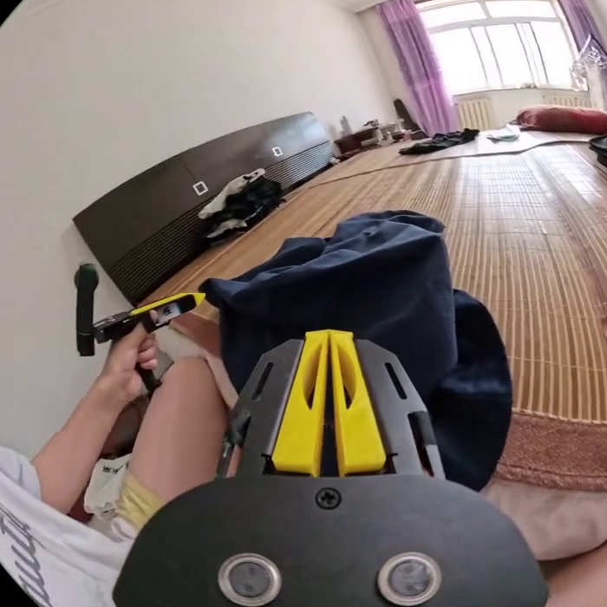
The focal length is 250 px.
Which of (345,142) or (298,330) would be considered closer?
(298,330)

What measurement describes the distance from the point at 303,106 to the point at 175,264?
2302 millimetres

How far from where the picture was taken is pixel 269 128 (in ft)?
6.774

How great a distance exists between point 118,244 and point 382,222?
170.4cm

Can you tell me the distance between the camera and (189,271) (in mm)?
1409

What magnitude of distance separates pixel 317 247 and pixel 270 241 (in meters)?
0.477

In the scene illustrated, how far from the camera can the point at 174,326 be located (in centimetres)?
81.7

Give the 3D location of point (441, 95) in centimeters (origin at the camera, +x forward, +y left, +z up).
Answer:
(301.6, -236.1, 380.3)

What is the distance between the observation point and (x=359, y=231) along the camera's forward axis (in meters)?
0.599

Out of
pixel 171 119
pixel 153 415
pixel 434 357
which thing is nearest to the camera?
pixel 434 357

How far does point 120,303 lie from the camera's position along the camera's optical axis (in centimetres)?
153.2

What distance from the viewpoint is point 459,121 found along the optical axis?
3224 mm

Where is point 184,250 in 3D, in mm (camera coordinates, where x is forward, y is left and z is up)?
(1711, 894, 390)

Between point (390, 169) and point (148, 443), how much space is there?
5.035 feet

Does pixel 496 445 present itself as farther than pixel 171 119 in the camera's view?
No

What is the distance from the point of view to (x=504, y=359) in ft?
0.720

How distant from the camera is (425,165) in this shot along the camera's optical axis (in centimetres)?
103.8

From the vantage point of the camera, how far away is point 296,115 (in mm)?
2268

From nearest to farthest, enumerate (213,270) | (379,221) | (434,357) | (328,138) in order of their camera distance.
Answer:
(434,357) < (379,221) < (213,270) < (328,138)

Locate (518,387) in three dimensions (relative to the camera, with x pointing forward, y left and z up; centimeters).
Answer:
(21.2, -25.4, -10.2)

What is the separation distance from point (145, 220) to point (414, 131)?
4802 millimetres

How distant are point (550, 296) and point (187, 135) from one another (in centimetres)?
235.1
